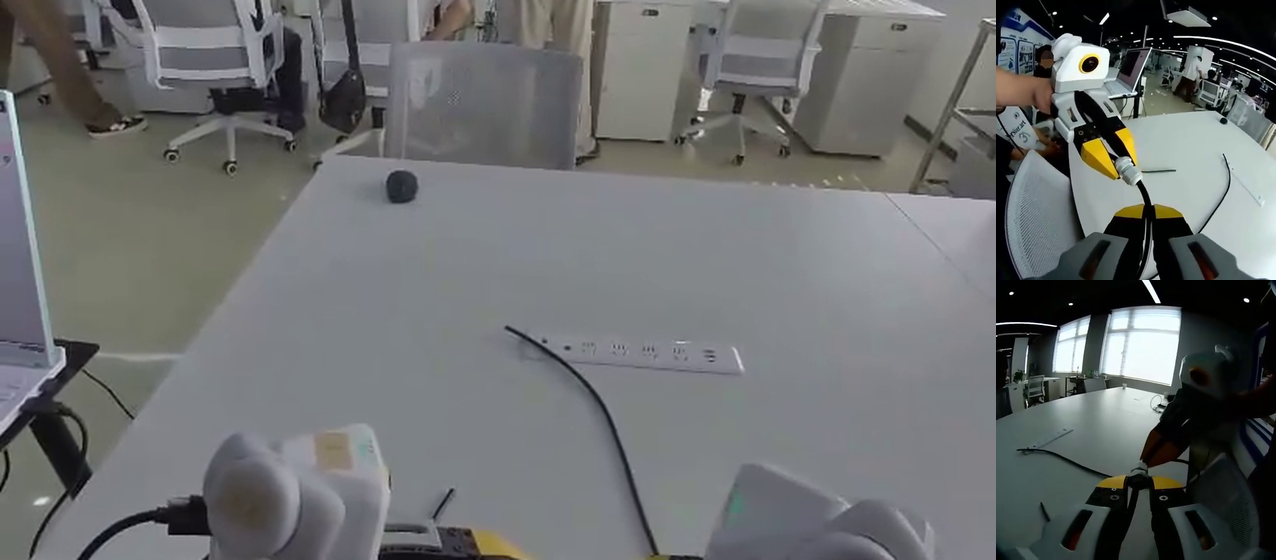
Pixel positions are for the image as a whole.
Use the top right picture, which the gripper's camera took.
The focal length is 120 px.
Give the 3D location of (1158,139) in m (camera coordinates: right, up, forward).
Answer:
(0.096, 0.001, 0.541)

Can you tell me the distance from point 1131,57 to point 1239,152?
0.839m

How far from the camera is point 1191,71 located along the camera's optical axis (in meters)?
2.851

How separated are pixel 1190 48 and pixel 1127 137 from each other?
576.1 centimetres

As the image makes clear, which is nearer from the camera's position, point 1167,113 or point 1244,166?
point 1244,166

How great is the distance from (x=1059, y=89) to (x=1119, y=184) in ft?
0.993

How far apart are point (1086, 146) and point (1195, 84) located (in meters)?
3.729

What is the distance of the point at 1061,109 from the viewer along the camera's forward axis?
0.129m

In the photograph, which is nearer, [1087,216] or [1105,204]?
[1087,216]

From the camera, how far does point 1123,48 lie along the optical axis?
14.474ft

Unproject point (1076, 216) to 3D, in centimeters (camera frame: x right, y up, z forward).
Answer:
(-17.3, -21.0, 26.8)

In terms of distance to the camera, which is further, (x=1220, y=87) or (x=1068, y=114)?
(x=1220, y=87)

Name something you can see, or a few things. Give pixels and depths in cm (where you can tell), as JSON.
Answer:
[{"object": "gland", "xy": [1128, 170], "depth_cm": 12.3}, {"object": "cable", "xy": [1143, 195]}]

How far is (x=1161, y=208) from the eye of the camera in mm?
96

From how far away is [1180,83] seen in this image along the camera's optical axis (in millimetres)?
3291

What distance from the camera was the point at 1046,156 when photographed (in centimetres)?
61.5

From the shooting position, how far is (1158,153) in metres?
0.473

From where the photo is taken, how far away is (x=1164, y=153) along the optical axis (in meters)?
0.473
